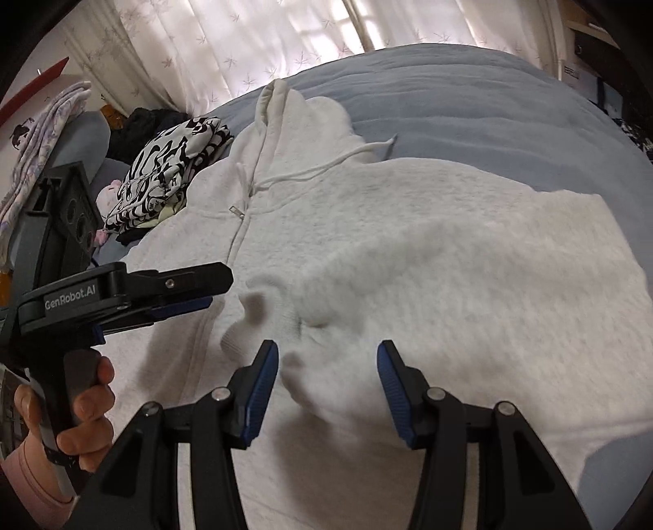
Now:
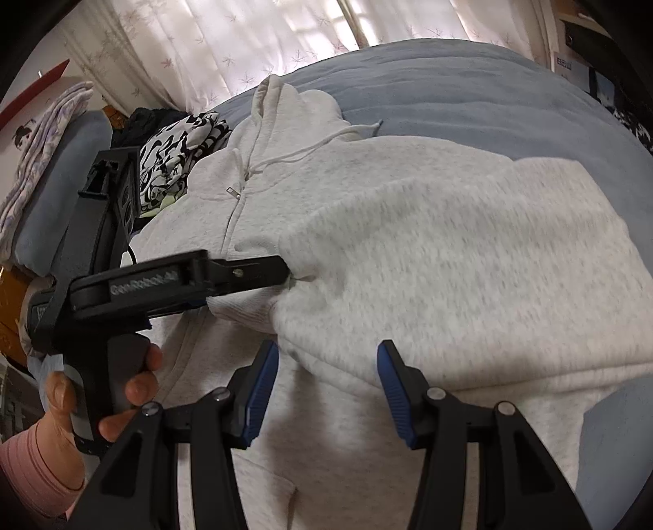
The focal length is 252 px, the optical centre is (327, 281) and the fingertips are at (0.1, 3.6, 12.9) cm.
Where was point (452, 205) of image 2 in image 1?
[483, 251]
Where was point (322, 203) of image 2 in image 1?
[337, 234]
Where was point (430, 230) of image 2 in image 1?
[457, 277]
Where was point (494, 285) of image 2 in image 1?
[520, 341]
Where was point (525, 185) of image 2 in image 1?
[554, 228]
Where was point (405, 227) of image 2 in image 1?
[430, 272]
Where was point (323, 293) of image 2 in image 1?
[337, 341]
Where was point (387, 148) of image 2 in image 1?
[407, 173]
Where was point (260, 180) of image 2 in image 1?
[265, 199]
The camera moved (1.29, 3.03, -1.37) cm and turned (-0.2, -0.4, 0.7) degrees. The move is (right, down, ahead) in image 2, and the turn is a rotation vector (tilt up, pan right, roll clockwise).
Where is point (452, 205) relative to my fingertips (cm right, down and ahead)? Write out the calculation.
In image 1: (483, 251)
Lens distortion: too large to triangulate
Estimated depth ≈ 14.3 cm
Right of the camera ≈ 8.0 cm
Down from the camera ≈ -5.0 cm
Offset = (right, down, depth) − fingertips = (8.0, -5.0, 14.3) − (0.1, 3.6, 12.9) = (7.9, -8.6, 1.4) cm
Is that point where the fingertips would close? no
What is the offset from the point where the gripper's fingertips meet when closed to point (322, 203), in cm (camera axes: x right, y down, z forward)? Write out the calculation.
In image 1: (337, 234)
Lens distortion: too large to triangulate
Estimated depth ≈ 21.5 cm
Right of the camera ≈ -0.4 cm
Down from the camera ≈ -7.0 cm
Offset = (right, down, depth) − fingertips = (-0.4, -7.0, 21.5) − (0.1, 3.6, 12.9) = (-0.5, -10.6, 8.6) cm
Is that point where the fingertips would close? no
